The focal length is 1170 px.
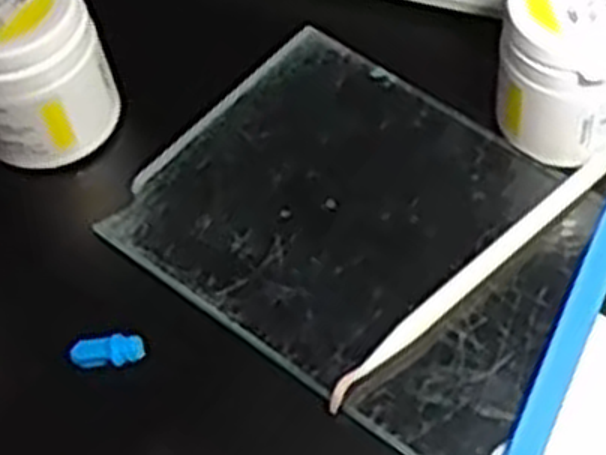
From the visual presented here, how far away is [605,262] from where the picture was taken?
0.33 meters

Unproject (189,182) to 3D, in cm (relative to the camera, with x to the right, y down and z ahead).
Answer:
(-3.5, -1.4, 37.2)

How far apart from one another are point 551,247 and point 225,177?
102 millimetres

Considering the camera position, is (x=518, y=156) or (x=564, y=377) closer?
(x=564, y=377)

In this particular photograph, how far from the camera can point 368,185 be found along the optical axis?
0.36 meters

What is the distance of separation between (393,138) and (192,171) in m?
0.06

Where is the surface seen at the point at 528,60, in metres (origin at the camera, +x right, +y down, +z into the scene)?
(0.065, -0.048, 0.332)

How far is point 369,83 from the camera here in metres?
0.39

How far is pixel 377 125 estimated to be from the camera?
0.38 m

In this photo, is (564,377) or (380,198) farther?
(380,198)

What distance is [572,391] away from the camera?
316 millimetres

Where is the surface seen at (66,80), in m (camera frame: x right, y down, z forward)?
(-0.069, -0.044, 0.356)

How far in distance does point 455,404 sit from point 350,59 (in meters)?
0.13

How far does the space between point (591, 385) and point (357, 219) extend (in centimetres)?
8.7

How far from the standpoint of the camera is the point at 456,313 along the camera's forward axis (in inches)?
13.22

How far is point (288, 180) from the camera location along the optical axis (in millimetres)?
365

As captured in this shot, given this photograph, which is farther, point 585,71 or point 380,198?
point 380,198

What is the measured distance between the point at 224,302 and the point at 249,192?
3.8 centimetres

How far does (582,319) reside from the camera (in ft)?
1.07

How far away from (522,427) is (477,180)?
84 mm

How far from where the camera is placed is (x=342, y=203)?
1.182 ft
